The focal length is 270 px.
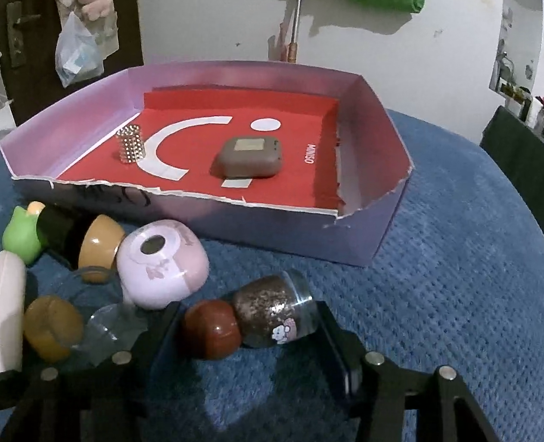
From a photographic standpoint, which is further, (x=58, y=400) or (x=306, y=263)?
(x=306, y=263)

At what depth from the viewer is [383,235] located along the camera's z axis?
0.418 ft

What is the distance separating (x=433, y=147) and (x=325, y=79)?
172 mm

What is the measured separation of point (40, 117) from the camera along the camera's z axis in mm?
178

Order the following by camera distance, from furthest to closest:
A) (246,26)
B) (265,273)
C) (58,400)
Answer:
(246,26) → (265,273) → (58,400)

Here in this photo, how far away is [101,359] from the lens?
0.310ft

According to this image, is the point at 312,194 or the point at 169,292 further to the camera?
the point at 312,194

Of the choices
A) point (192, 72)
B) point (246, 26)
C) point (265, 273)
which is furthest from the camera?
point (246, 26)

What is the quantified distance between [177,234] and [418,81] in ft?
4.21

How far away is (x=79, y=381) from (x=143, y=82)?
1.213 feet

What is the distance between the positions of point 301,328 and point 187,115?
0.29 m

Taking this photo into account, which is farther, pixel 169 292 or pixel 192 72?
pixel 192 72

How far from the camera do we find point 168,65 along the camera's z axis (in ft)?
0.94

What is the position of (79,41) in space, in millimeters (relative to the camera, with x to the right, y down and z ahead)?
(-655, -667, 585)

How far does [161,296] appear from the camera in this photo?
0.11 meters

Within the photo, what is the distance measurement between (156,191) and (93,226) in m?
0.04

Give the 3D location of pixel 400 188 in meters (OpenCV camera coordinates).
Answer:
(0.057, -0.015, 0.107)

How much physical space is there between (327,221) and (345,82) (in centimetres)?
22.7

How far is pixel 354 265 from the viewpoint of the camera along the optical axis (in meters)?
0.15

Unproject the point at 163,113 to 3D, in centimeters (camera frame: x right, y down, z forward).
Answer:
(-14.2, -14.7, 31.3)

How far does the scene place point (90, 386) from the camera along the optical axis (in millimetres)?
54

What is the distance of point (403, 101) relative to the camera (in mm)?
1042

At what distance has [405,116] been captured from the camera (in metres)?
0.39
